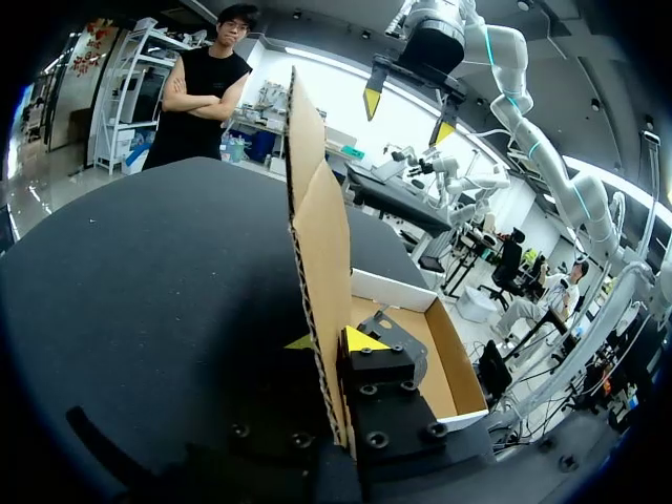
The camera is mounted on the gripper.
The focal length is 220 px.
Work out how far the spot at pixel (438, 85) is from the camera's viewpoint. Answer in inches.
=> Somewhere near 9 inches.
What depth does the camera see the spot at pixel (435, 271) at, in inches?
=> 69 inches.
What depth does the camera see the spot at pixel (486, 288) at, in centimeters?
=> Maybe 294 centimeters.
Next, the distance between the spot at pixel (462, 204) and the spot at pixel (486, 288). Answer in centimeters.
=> approx 195 centimeters
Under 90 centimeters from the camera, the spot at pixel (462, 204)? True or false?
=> false
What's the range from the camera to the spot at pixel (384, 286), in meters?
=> I'd estimate 0.29 meters.
